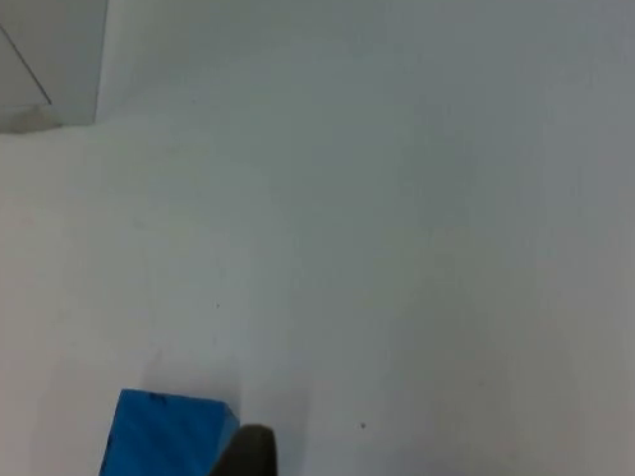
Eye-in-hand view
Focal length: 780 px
How far does the camera sit from the surface at (438, 407)?
A: 24.2 cm
B: 62.6 cm
C: 38.9 cm
-> C
How far does the camera sit from the surface at (189, 439)?
A: 74.7 cm
B: 34.0 cm
-> B
How far does the camera sit from the surface at (263, 272)?
A: 88.8 cm
B: 387.8 cm
C: 42.5 cm
D: 185.6 cm
-> C
How far does the camera sit from the surface at (620, 110)?
A: 87.3 cm
B: 45.8 cm
-> B
How far does the camera sit from the surface at (254, 250)?
A: 43.1 cm
B: 30.0 cm
-> A
